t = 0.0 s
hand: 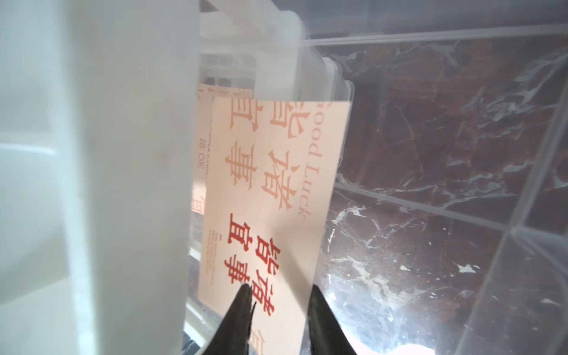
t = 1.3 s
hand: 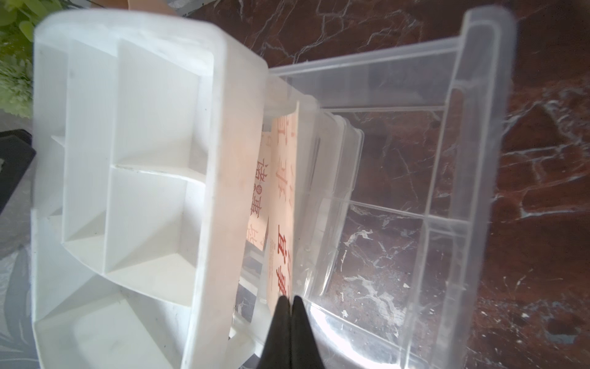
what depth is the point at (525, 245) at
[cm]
Roughly 19.8 centimetres.
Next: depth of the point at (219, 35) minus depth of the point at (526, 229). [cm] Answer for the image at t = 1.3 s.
Depth difference is -10.5 centimetres.
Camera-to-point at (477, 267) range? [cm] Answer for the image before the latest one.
Roughly 18.3 centimetres from the viewpoint.
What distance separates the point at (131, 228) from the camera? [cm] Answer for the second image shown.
The camera is 12.9 centimetres from the point at (131, 228).
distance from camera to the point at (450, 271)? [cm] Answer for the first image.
Looks like 19.3 centimetres.
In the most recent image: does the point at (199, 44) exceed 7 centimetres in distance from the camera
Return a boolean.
true
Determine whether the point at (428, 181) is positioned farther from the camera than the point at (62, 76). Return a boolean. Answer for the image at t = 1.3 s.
true
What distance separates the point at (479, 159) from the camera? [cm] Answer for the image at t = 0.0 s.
About 17.3 centimetres from the camera.
